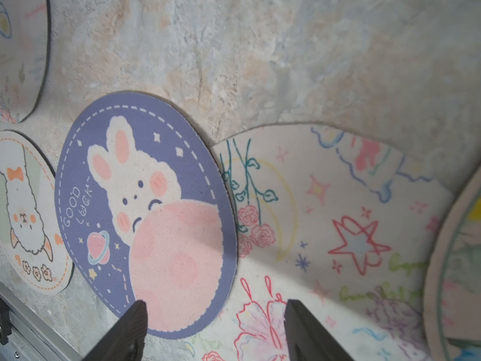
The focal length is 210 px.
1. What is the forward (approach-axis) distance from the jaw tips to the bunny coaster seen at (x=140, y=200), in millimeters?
71 millimeters
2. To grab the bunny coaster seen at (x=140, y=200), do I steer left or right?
left
